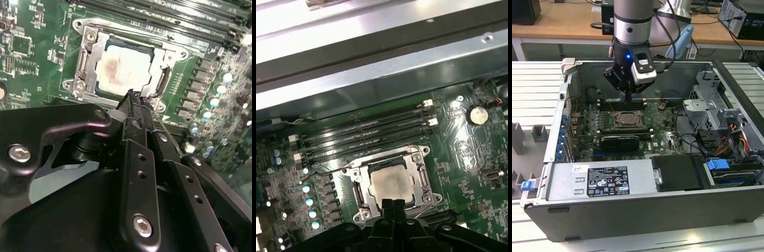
point (17,12) depth from viewpoint	190mm
distant one of point (243,105), point (170,23)	Point (243,105)
point (203,229) or the green motherboard at pixel (15,49) farther away	The green motherboard at pixel (15,49)
estimated 3D distance, the green motherboard at pixel (15,49) to point (150,132)	152mm
point (192,163) observed depth	115mm
depth of point (150,132)	128mm
point (50,14) depth estimate	191mm
